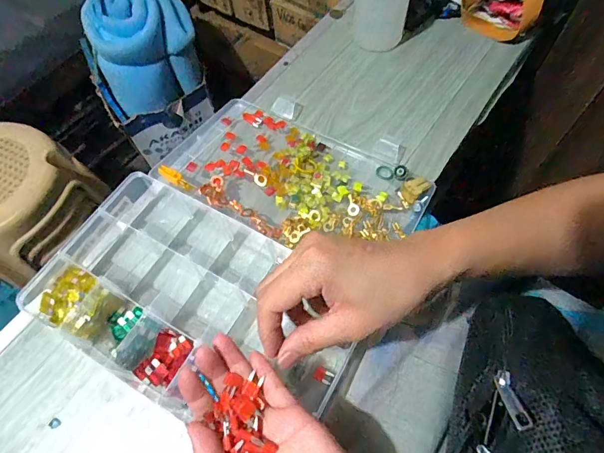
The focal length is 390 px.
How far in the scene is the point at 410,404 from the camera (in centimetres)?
32.5

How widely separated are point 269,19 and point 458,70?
64.3cm

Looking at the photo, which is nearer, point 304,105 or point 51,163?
point 304,105

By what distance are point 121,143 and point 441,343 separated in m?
1.28

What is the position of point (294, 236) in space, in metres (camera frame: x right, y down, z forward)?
(-0.008, 0.010, 0.385)

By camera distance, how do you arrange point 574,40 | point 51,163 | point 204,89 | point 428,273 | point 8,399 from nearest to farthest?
point 428,273 → point 8,399 → point 574,40 → point 51,163 → point 204,89

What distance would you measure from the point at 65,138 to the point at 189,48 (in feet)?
1.74

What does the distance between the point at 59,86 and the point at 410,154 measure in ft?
3.70

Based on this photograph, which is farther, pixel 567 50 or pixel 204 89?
pixel 204 89

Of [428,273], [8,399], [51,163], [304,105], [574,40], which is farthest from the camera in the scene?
[51,163]

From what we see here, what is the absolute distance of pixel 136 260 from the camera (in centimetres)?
40.8

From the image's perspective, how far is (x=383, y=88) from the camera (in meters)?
0.52

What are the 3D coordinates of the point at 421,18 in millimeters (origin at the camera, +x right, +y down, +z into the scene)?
(169, -295, 555)

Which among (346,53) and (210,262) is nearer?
(210,262)

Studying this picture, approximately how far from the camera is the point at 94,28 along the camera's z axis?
2.896 ft

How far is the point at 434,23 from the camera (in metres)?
0.56

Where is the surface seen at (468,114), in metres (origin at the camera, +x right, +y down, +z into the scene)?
(0.214, -0.144, 0.503)

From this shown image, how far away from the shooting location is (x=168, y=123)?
1.10 meters

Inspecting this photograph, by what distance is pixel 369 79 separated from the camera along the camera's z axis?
51.8 cm

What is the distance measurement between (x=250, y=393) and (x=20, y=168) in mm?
841

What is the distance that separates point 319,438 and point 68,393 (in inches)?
9.74

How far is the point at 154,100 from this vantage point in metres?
1.03

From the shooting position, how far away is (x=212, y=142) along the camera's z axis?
1.542 feet
